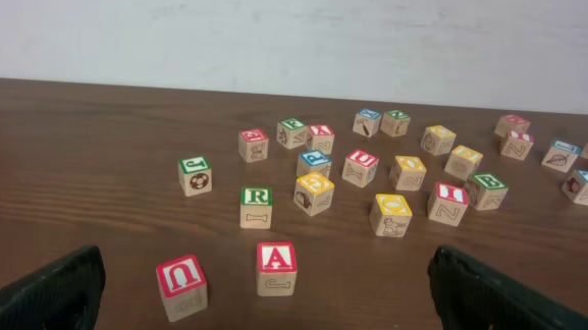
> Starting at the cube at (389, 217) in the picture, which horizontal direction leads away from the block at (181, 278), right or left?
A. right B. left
A
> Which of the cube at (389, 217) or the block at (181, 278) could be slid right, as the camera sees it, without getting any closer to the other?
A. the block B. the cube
B
